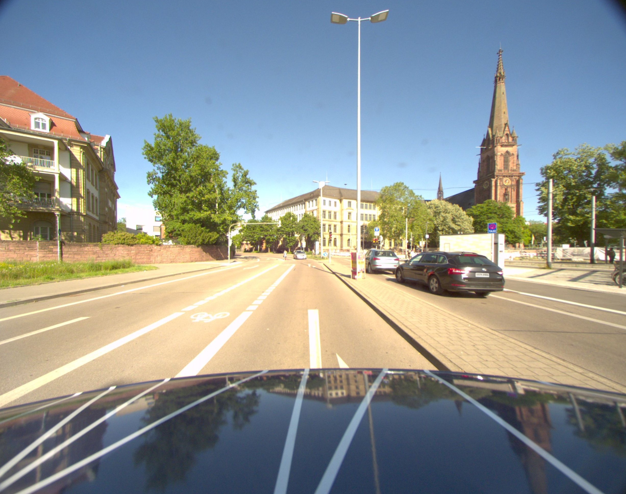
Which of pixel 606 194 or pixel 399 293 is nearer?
pixel 399 293

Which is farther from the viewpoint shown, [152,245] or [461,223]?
[461,223]

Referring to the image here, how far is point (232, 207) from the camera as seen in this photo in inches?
1465

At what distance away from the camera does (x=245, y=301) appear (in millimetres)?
7806

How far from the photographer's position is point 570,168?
140 feet

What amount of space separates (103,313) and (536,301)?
44.7 ft

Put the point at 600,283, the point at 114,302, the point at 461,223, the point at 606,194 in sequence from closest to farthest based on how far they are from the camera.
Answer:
the point at 114,302 < the point at 600,283 < the point at 606,194 < the point at 461,223

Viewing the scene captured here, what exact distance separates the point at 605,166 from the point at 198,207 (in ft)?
222

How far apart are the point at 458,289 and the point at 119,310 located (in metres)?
10.2

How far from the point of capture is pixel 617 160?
40.5 metres

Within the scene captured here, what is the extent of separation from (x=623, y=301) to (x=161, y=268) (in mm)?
27298

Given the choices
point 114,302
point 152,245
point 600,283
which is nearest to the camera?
point 114,302

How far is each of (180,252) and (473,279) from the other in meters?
30.0

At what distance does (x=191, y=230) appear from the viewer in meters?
30.3

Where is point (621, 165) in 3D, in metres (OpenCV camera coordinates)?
(53.83, -14.09, 42.25)

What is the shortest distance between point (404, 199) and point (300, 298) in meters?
62.3

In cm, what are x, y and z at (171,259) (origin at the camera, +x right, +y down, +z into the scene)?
(-1688, 150, 2727)

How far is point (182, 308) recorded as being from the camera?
6919 mm

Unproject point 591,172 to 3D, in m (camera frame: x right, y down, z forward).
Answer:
(51.65, -13.79, 44.81)

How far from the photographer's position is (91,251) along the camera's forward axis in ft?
69.2

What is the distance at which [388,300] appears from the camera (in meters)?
6.94

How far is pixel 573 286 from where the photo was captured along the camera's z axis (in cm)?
1087

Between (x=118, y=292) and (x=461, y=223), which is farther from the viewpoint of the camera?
(x=461, y=223)
